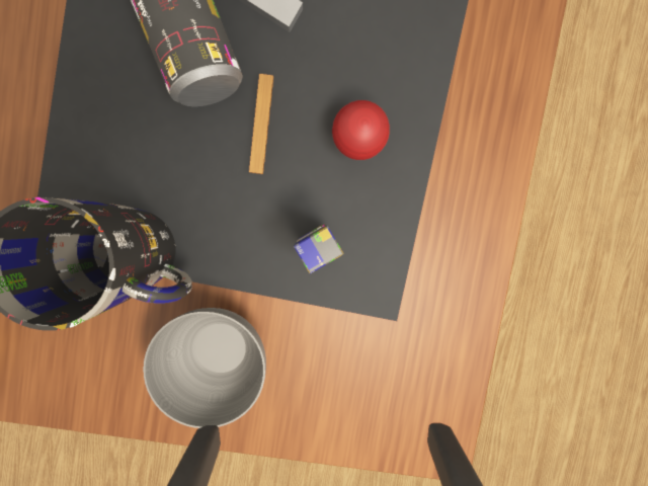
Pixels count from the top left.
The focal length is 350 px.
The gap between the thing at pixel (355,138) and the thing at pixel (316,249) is 5.4 cm.
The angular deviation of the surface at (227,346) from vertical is 90 deg.
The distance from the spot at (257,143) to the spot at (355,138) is 8.2 cm.
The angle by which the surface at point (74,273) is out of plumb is 3 deg.
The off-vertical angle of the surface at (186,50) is 90 deg.
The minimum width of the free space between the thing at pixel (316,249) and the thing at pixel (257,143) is 6.0 cm.
